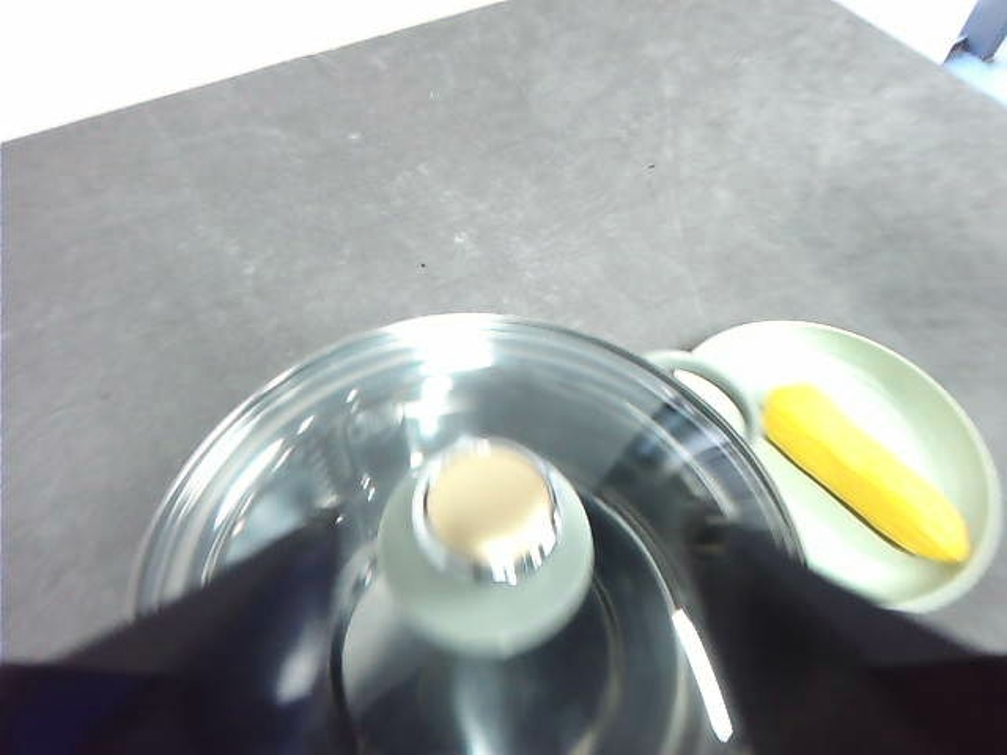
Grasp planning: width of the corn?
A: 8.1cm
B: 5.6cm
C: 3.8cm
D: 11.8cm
C
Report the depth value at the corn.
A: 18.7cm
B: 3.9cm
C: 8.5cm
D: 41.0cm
D
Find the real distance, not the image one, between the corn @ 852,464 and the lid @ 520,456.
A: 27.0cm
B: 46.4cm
A
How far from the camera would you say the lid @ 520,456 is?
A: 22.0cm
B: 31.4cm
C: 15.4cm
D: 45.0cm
A
